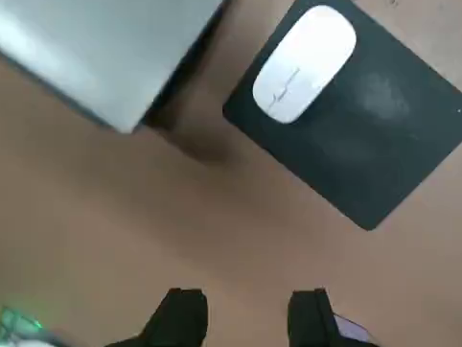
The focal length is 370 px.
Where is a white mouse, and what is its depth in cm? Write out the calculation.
Location: (318, 44)
Opposite edges: (264, 111), (342, 16)
Span in pixels = √((342 − 264)² + (111 − 16)²) = 123 px
Physical span ≈ 11.1 cm
Distance = focal length × physical span / span in pixels = 370 × 11.1 / 123 = 33.4 cm
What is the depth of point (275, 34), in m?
0.359
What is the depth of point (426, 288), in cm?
40.8
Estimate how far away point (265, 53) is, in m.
0.366
